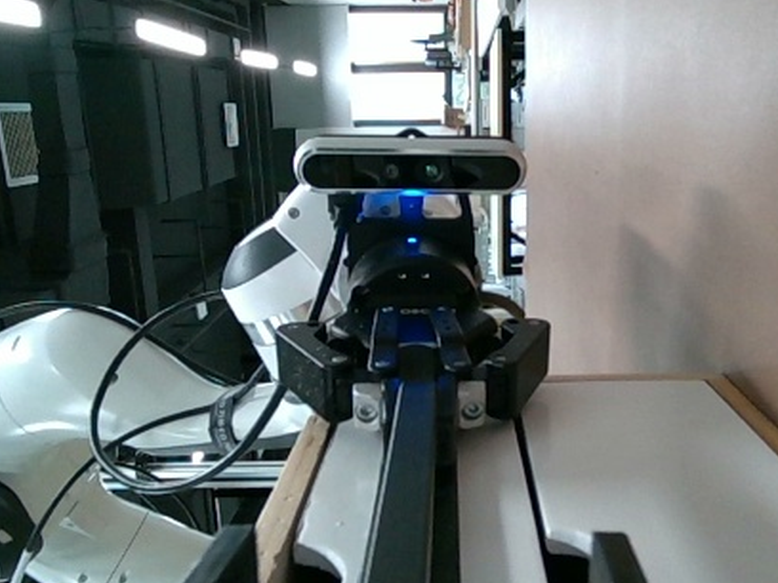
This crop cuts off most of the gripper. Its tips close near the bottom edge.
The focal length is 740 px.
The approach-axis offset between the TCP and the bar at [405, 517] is 19 millimeters.
